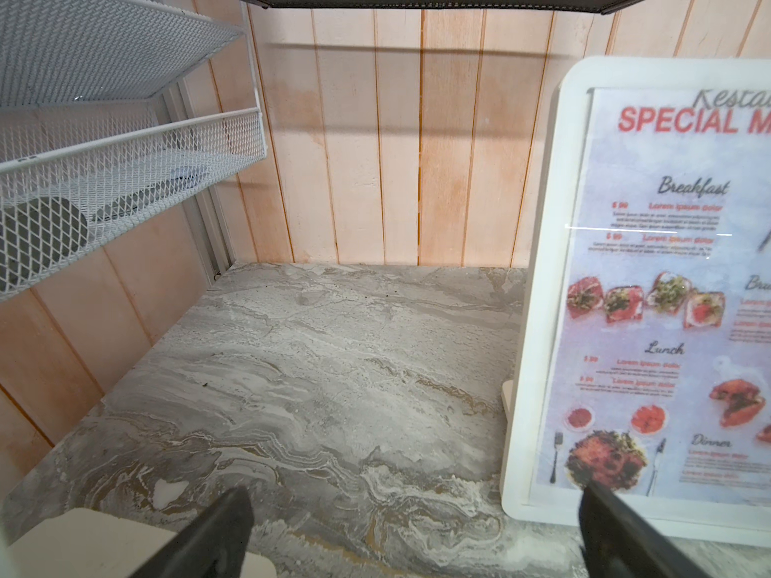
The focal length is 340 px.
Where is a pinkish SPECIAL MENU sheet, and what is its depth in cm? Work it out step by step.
Position in the image: (695, 311)
Edges: (700, 500), (755, 90)
Size in pixels = √((755 − 700)² + (500 − 90)²) = 414 px
Real size ≈ 18.2 cm
Depth = focal length × real size ÷ size in pixels = 340 × 18.2 ÷ 414 = 14.9 cm
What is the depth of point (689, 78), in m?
0.13
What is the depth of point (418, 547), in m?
0.18
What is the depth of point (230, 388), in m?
0.28
